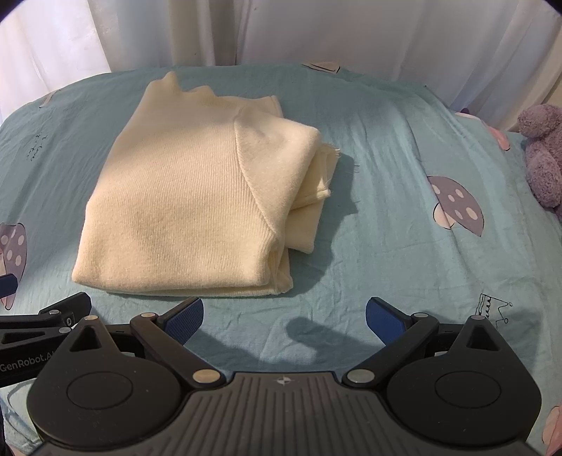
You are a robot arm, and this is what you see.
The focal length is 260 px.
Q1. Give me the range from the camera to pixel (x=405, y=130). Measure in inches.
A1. approximately 12.4 inches

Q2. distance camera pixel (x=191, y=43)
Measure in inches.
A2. approximately 14.7 inches

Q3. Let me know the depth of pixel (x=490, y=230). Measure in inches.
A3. approximately 10.4 inches

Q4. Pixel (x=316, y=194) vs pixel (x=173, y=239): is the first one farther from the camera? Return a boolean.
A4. true

